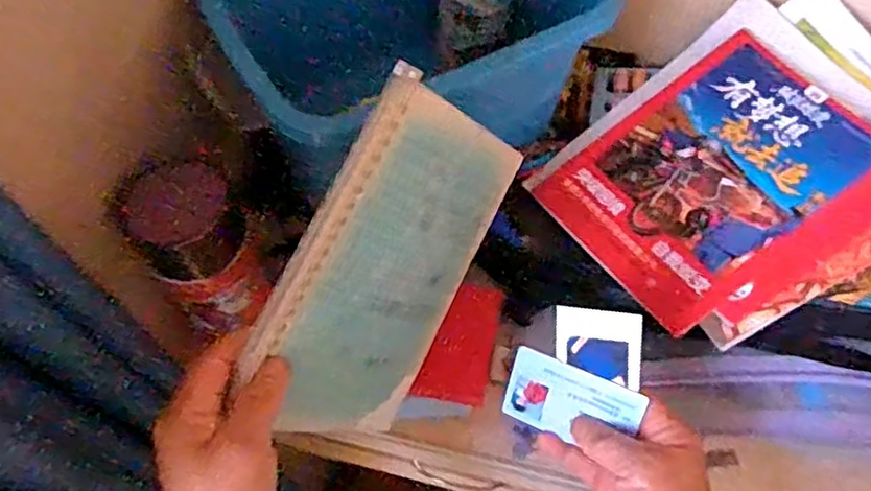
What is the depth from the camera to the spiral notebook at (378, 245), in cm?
41.4
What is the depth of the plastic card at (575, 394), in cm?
44.4
